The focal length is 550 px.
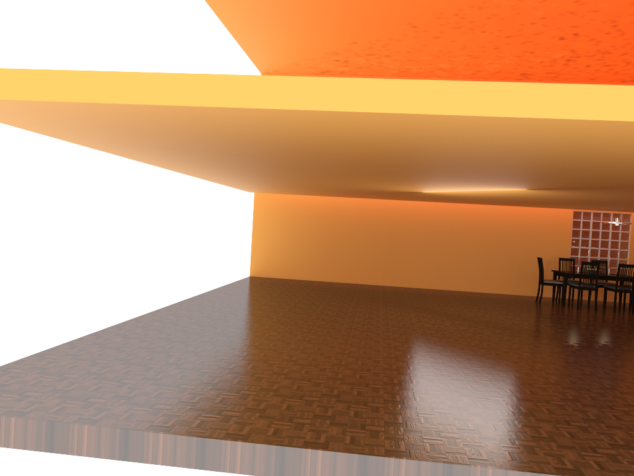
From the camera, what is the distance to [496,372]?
4.60 m

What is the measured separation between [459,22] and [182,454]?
7194 millimetres

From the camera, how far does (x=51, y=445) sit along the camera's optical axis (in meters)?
2.96

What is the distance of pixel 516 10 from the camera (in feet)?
24.4

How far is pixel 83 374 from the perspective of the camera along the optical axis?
12.6 ft

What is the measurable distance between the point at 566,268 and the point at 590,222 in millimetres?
1171

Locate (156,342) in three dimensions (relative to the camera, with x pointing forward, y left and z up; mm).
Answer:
(4953, 1449, -941)

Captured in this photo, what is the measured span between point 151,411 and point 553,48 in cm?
841

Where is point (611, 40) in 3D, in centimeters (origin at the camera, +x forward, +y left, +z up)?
(833, -447, 299)

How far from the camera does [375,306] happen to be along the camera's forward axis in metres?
8.06

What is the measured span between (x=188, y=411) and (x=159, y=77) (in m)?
1.89

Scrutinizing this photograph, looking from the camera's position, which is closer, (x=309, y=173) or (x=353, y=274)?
(x=309, y=173)

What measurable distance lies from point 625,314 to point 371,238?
4.65 m

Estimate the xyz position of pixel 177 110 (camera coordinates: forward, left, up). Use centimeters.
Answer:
(298, 76, 69)

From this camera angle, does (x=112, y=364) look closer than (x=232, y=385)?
No

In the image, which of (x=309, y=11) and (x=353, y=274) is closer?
(x=309, y=11)

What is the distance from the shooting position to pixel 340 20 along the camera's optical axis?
322 inches

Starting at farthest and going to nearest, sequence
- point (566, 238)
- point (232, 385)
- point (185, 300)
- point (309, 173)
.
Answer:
point (566, 238), point (185, 300), point (309, 173), point (232, 385)

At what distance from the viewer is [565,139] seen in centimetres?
317

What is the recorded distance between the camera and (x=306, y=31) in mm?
8693

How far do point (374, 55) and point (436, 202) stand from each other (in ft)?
10.3

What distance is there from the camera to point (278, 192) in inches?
407

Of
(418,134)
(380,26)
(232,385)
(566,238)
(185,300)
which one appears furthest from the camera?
(566,238)
